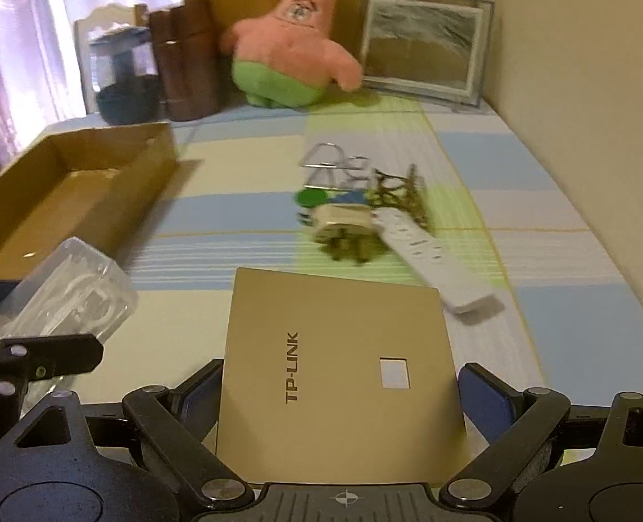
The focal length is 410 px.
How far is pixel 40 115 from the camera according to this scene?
1.488 m

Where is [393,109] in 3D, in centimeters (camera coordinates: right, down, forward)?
(10.6, -22.9, 59.8)

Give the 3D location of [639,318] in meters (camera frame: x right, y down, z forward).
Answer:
(0.260, 0.047, 0.271)

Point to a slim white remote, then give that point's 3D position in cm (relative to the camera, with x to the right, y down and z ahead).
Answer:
[423, 255], at (8.0, -0.4, 32.3)

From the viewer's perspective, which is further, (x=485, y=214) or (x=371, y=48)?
(x=371, y=48)

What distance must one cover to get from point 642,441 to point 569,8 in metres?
0.468

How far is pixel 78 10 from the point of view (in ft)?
4.049

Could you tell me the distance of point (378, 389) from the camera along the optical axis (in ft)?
0.422

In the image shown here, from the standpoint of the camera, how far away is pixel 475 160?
0.472 metres

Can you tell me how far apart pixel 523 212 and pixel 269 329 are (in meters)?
0.344

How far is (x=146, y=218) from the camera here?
429 millimetres

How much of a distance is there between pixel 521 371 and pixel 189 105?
1.980ft

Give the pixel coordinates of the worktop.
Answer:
(561, 239)

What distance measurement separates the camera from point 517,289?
12.28 inches

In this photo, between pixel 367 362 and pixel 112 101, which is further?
pixel 112 101

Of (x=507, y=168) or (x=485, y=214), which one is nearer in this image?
(x=485, y=214)

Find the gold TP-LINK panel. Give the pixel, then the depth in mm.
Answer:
[336,373], 129 mm

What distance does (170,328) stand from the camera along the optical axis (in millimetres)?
309

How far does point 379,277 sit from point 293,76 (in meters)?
0.377

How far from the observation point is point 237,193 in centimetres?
44.9
